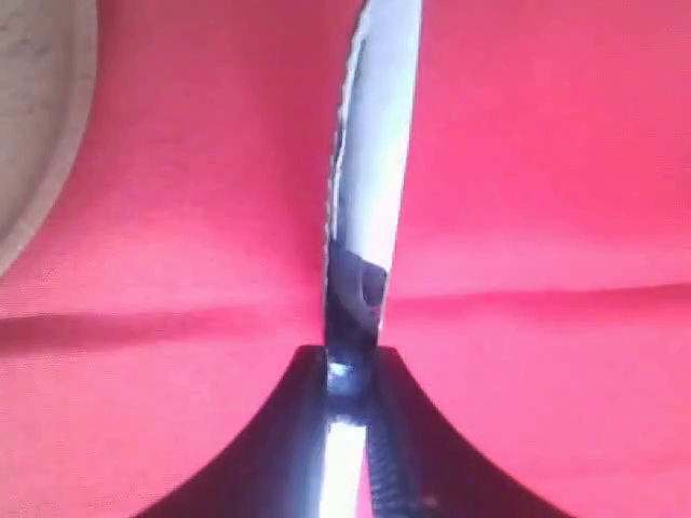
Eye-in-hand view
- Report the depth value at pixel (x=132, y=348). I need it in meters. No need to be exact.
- approximately 0.13 m
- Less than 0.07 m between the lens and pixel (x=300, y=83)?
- no
